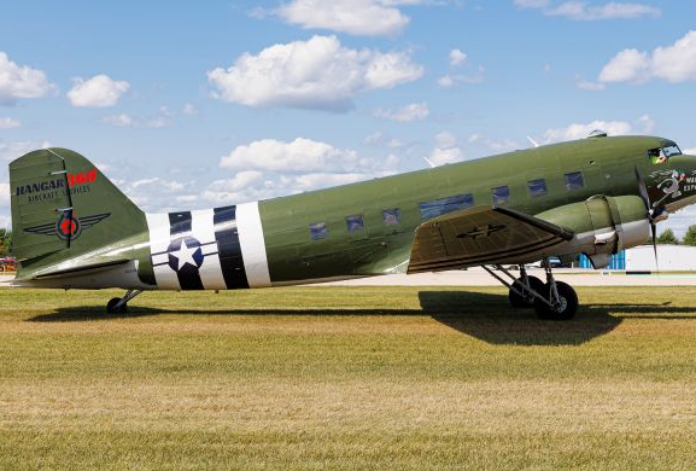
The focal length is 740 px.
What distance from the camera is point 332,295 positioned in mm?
29194

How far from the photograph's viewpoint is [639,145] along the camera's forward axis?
18973 mm

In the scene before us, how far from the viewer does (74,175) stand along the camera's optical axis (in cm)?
1957

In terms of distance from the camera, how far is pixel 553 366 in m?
12.5

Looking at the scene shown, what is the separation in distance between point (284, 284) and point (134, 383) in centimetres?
834

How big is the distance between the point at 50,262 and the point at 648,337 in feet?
47.5

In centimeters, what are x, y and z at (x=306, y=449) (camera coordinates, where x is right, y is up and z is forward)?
(-40, -210, 731)

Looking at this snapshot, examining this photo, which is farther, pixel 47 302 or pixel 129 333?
pixel 47 302

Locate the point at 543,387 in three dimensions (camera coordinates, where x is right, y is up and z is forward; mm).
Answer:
(2823, -2187, 10706)

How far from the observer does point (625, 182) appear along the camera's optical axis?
18594 mm

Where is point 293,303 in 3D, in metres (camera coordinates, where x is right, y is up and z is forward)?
(-1.79, -2.25, 24.61)

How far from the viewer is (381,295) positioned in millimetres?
28874

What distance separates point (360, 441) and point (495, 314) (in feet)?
42.2

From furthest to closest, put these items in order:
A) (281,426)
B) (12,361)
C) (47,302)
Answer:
(47,302) > (12,361) > (281,426)

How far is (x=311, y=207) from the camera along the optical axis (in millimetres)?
19241

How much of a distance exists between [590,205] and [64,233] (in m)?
13.3

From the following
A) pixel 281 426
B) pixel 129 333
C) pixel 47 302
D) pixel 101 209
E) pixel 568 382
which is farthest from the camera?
pixel 47 302

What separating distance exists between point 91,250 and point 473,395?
12.6 meters

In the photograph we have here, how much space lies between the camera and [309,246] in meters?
18.9

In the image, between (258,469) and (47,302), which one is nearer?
(258,469)

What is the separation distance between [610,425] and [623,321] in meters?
10.4

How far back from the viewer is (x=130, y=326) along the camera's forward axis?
17.8 meters

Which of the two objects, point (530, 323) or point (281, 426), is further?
point (530, 323)
